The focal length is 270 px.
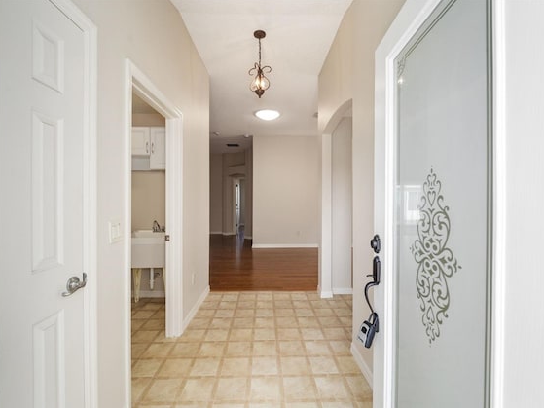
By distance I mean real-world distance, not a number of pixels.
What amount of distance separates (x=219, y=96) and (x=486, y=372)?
461 cm

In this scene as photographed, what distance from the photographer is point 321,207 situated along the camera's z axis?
360 cm

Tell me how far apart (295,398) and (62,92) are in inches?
82.6

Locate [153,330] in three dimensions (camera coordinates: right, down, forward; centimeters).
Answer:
(-120, 128, 273)

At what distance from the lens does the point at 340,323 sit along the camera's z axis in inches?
113

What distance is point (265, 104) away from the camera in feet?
16.0

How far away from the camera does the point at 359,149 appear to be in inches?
81.1

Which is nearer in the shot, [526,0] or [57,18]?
[526,0]

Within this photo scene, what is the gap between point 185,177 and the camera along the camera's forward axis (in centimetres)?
273

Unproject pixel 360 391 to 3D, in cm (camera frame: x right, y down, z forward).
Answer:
(60, 128, 182)

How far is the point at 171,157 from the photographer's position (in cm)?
252

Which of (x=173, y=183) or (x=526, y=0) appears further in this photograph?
(x=173, y=183)

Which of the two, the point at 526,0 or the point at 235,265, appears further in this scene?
the point at 235,265

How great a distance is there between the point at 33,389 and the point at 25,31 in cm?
125

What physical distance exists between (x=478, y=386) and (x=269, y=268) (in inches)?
183

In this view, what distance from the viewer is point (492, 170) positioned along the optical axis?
0.64 m

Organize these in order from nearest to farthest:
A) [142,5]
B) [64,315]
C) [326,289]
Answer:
[64,315] < [142,5] < [326,289]

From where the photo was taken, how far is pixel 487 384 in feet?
2.16

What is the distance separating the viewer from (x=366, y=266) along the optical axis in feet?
6.40

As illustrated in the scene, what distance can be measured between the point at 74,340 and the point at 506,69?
1738 millimetres

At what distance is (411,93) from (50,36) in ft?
4.59

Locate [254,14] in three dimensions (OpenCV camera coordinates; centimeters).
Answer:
(-16, -173, 246)

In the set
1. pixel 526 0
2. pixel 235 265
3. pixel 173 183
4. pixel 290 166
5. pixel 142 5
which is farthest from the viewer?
pixel 290 166
